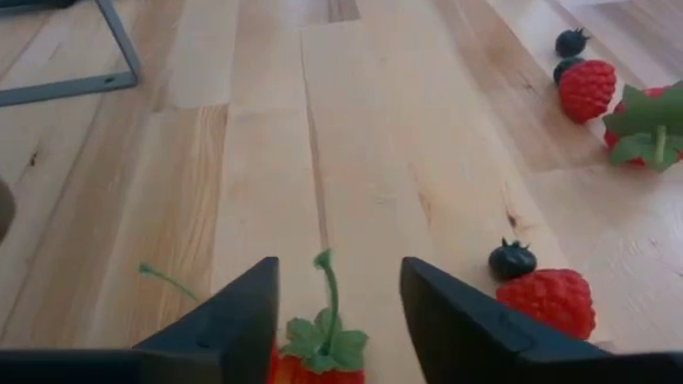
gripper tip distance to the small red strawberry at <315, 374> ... 1.2in
